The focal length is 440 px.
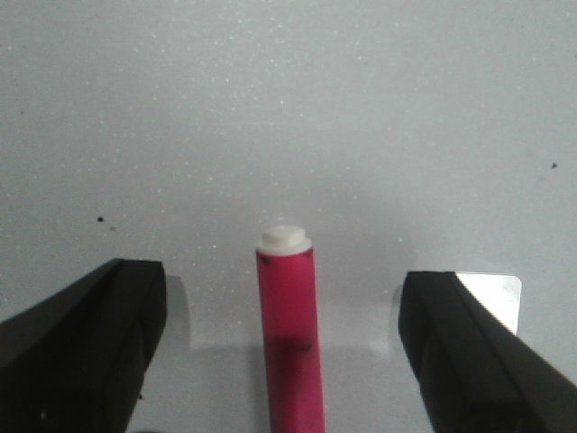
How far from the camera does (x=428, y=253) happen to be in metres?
0.132

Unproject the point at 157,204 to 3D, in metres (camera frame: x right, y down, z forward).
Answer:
(-0.039, 0.002, 0.129)

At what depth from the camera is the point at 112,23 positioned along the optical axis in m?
0.125

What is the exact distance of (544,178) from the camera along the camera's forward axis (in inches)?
5.10

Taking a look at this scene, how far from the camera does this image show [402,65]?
4.97 inches

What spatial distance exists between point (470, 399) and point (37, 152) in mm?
124

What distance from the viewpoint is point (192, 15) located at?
12.4cm

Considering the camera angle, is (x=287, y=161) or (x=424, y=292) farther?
(x=287, y=161)

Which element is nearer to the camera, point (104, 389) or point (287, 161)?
point (104, 389)

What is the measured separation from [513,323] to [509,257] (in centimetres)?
2.0

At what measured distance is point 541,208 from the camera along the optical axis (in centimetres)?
13.1

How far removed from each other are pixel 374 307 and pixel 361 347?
1.3 centimetres

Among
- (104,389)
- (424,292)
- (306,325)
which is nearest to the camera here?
(104,389)

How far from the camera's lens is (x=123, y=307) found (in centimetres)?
8.9

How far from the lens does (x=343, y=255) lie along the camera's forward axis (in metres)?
0.131

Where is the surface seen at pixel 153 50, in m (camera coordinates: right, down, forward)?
(-0.038, -0.041, 0.125)

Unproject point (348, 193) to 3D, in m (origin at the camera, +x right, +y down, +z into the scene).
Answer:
(0.017, -0.001, 0.129)

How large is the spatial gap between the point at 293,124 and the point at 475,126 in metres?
0.052

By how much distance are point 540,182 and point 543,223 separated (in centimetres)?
1.2

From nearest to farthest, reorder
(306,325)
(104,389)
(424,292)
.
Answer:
(104,389) < (424,292) < (306,325)

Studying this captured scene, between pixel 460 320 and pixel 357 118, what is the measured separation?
0.063 metres

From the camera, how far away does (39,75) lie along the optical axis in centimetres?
12.6
